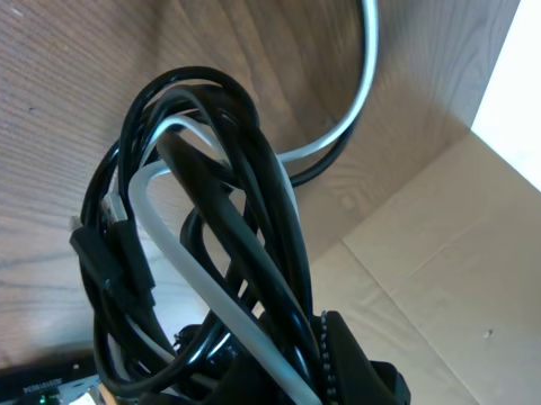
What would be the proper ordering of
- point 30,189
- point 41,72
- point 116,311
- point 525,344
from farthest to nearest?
point 525,344
point 30,189
point 41,72
point 116,311

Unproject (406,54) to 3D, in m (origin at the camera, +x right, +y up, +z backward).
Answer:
(0.146, 0.159, -0.379)

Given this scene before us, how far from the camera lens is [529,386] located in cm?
70.2

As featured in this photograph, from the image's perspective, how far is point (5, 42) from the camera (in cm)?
17.0

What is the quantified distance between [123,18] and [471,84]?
586mm

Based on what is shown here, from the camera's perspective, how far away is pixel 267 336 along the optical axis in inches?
3.10

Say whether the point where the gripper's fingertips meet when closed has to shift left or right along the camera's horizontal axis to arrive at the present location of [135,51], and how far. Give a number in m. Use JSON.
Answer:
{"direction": "left", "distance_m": 0.081}

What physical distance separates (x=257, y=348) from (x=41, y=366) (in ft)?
1.573

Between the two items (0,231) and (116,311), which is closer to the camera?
(116,311)

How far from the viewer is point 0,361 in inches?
15.12

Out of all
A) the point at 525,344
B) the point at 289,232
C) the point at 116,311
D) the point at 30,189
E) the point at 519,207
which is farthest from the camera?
the point at 519,207

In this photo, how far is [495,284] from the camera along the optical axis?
758mm

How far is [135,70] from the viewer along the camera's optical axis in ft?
0.708

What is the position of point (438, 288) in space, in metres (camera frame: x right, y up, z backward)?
(0.383, -0.196, -0.798)

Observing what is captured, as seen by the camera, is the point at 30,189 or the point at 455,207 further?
the point at 455,207

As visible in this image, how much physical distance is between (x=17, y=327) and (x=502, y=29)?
2.210 feet

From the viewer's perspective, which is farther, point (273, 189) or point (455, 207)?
point (455, 207)

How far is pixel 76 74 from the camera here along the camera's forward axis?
0.198 m

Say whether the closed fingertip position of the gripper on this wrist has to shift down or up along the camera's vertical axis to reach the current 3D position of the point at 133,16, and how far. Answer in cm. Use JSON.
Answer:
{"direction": "up", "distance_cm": 12.8}

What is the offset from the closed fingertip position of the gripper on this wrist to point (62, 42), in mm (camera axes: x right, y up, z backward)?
(-106, 110, -88)

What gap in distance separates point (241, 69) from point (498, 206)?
0.760m

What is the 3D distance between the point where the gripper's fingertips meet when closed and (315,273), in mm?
829

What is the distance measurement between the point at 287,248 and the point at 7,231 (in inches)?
9.49

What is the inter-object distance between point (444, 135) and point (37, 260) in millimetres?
717

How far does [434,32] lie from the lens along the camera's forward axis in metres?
0.378

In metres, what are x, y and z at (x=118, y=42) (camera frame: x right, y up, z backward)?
(-0.078, 0.084, -0.198)

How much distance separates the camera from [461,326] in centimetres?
76.7
